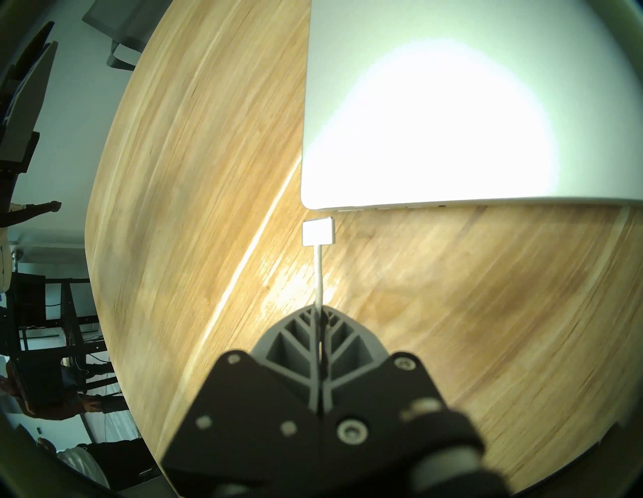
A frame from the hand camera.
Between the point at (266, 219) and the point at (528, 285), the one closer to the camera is the point at (528, 285).
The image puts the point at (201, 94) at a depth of 23 cm.
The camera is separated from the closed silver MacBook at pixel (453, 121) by 10 cm.
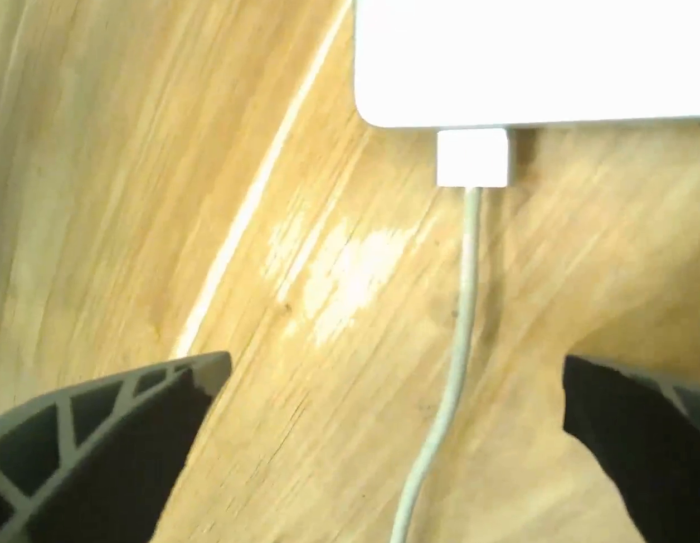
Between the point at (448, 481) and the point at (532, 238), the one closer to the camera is the point at (532, 238).
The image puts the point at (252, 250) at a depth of 17 cm.
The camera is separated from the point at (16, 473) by 7 cm.
